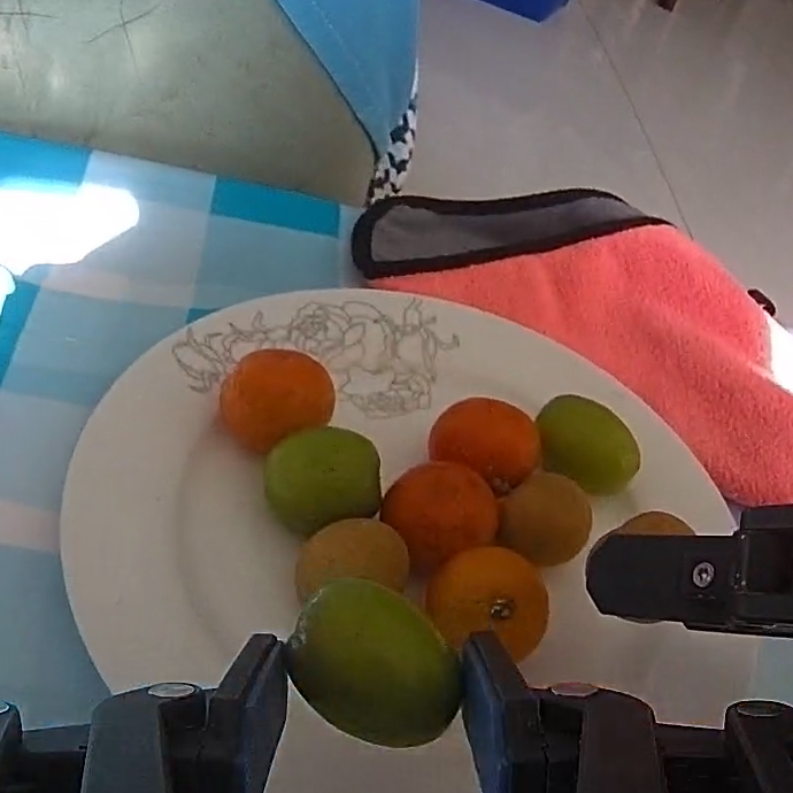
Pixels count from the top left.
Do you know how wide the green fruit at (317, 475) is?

1.3 inches

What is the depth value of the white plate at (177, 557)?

8.7 inches

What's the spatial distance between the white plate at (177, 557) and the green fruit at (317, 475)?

1.7 inches

